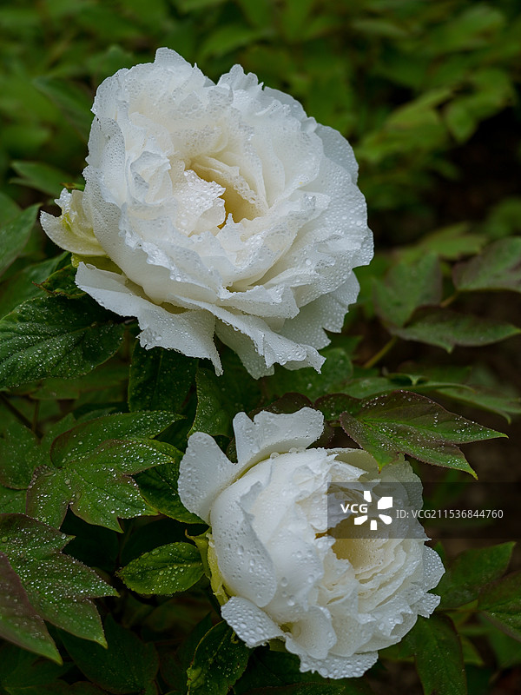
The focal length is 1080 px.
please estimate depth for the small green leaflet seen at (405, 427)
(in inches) The camera sees the small green leaflet seen at (405, 427) at a depth of 20.8 in.
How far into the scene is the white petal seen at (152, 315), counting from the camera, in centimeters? The white petal seen at (152, 315) is at a depth of 49.0 cm.
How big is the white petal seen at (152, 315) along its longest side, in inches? The estimate for the length of the white petal seen at (152, 315) is 2.9 in.
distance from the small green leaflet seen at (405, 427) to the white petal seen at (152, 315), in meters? Going straight from the small green leaflet seen at (405, 427) to the white petal seen at (152, 315) covers 0.137 m.
